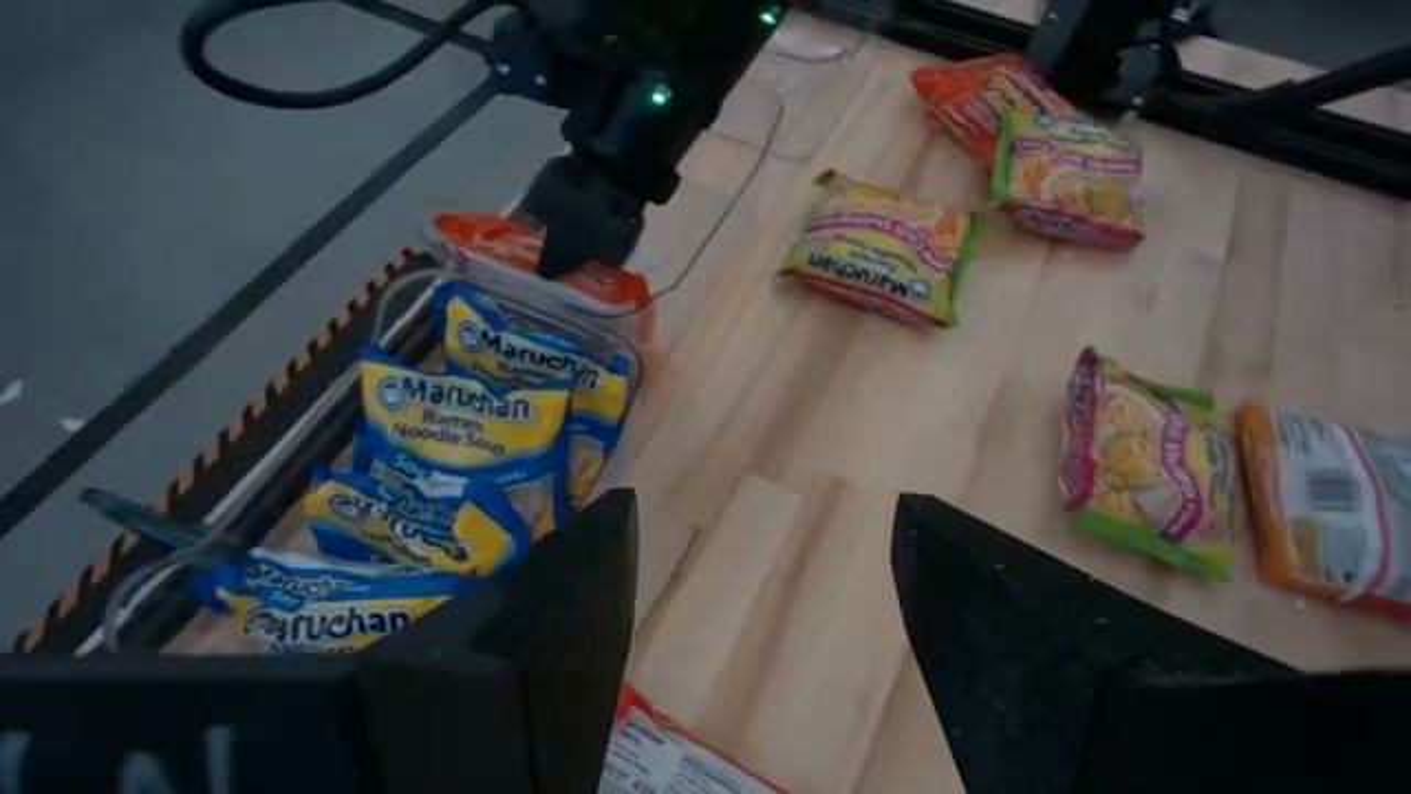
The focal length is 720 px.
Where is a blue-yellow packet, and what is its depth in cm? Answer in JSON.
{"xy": [375, 521], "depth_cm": 36.4}
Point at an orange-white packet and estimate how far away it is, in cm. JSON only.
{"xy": [664, 762], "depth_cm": 36.4}
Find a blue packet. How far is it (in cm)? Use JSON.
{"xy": [311, 605], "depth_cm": 32.4}
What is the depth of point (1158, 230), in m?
0.625
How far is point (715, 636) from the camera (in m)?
0.428
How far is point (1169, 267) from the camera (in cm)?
60.1
